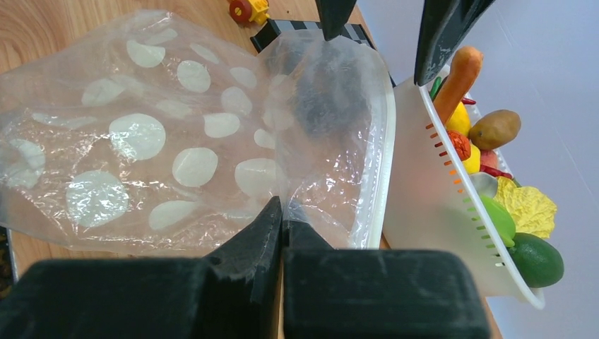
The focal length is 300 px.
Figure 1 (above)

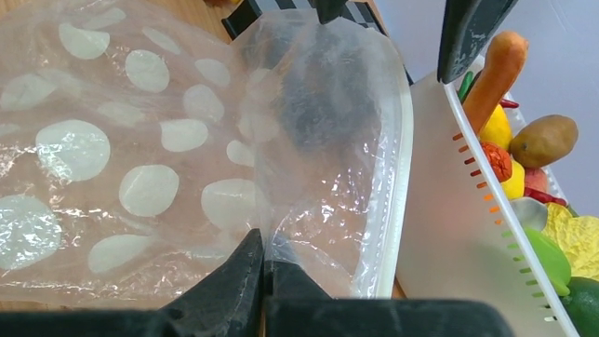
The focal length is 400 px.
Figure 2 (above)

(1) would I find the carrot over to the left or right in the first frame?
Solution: Right.
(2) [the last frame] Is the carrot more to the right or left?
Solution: Right.
